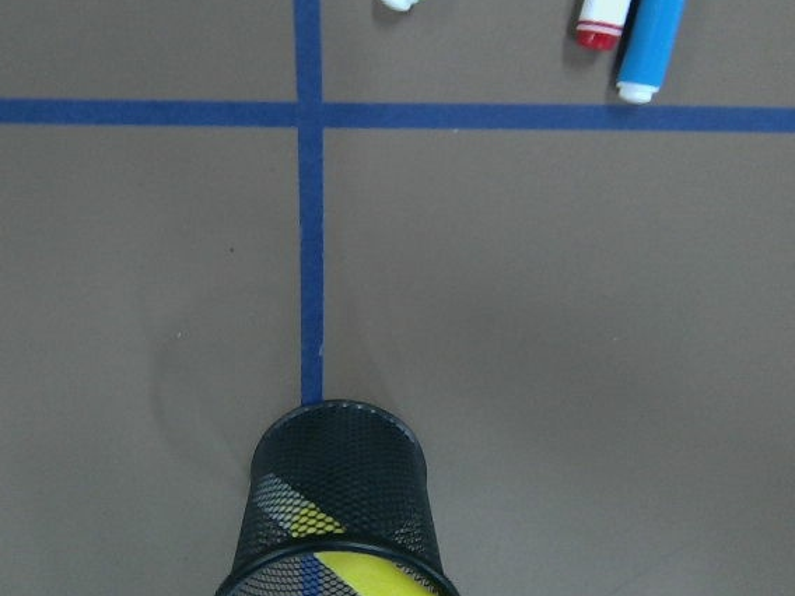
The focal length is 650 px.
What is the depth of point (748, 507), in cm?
31.1
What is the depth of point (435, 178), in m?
0.262
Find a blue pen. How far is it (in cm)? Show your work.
Location: (662, 31)
Edge pixels: (635, 17), (678, 29)
Apparent size = √((678 - 635)² + (29 - 17)²) = 45 px
Actual size ≈ 1.6 cm
Depth = focal length · actual size / apparent size = 650 · 1.6 / 45 = 23.1 cm
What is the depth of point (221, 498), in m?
0.312
